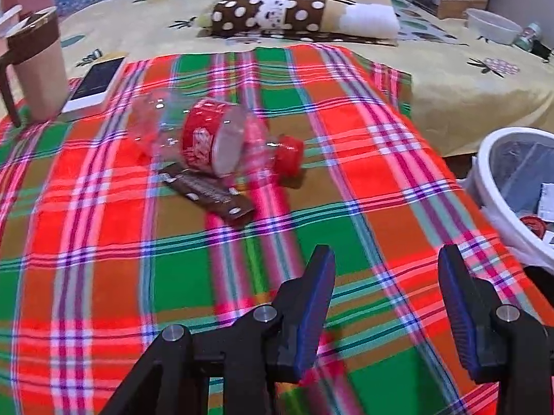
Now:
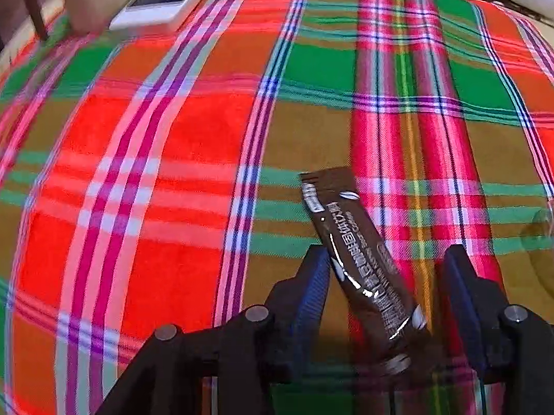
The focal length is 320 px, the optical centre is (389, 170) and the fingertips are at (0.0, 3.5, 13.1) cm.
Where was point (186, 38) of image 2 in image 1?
[112, 114]
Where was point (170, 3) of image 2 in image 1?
[98, 93]
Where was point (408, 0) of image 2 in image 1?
[238, 60]
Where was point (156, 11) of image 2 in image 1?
[90, 99]
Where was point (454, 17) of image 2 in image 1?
[270, 62]
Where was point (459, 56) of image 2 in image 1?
[270, 85]
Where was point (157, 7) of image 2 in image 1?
[90, 96]
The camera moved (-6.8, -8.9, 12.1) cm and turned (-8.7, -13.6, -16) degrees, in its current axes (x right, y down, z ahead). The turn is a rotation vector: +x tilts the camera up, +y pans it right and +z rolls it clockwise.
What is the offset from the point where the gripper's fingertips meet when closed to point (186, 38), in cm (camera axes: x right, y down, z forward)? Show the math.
Match in image 1: (112, 114)
Lens distortion: too large to triangulate
Estimated depth ≈ 17.3 cm
Right of the camera ≈ -14.0 cm
Down from the camera ≈ -9.1 cm
From the fingertips = (right, down, depth) - fingertips = (-14.0, -9.1, 17.3) - (0.0, 3.5, 13.1) = (-14.0, -12.6, 4.2) cm
Would the fingertips close on that exact spot? no
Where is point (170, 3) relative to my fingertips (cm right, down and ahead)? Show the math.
Match in image 1: (98, 93)
Lens distortion: too large to triangulate
Estimated depth ≈ 18.4 cm
Right of the camera ≈ -17.5 cm
Down from the camera ≈ -13.4 cm
From the fingertips = (right, down, depth) - fingertips = (-17.5, -13.4, 18.4) - (0.0, 3.5, 13.1) = (-17.5, -16.9, 5.3) cm
Would the fingertips close on that exact spot? no
